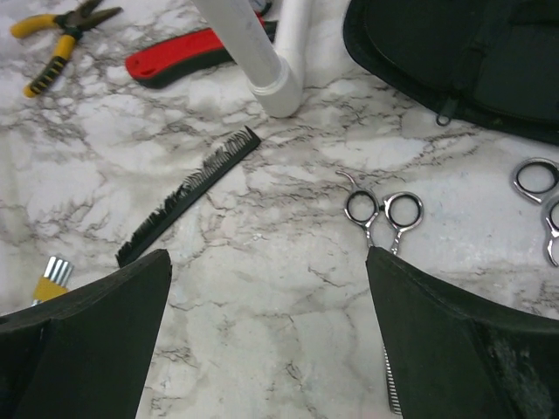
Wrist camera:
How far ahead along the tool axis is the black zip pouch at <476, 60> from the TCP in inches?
6.1 inches.
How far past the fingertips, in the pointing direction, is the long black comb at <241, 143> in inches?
6.1 inches.
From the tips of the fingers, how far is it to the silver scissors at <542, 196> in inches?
7.4 inches.
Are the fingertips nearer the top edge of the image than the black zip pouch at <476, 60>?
No.
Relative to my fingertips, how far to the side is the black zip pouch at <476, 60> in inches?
5.7 inches to the right.
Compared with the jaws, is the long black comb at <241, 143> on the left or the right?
Left.
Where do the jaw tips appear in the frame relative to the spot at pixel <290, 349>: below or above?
Above.
